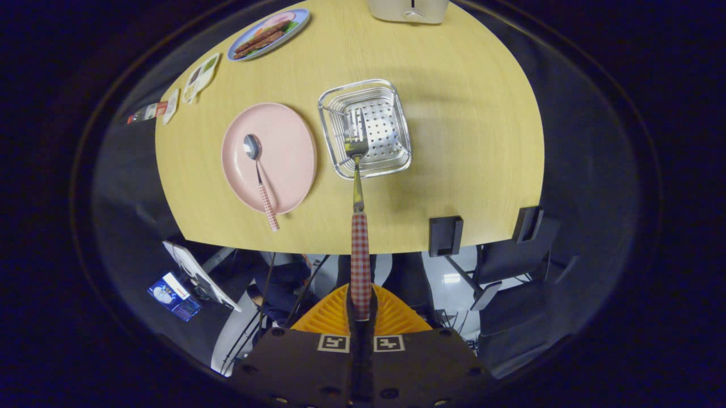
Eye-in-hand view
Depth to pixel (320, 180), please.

approximately 10.9 inches

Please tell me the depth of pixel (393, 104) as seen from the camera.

approximately 8.0 inches

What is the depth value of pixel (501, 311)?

approximately 20.7 inches

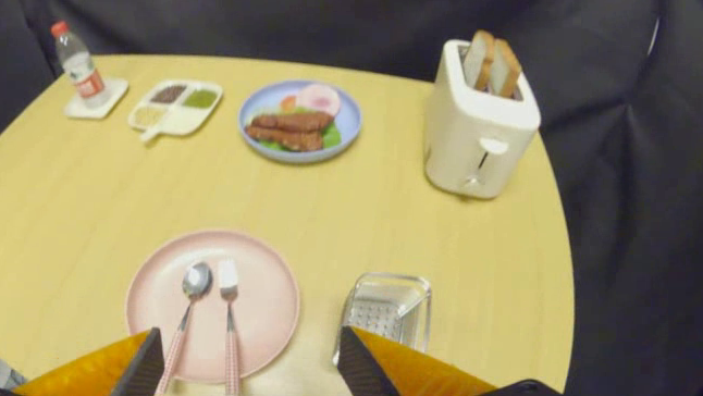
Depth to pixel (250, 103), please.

approximately 22.0 inches

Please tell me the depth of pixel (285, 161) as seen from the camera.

approximately 19.7 inches

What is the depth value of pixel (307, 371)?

approximately 12.8 inches

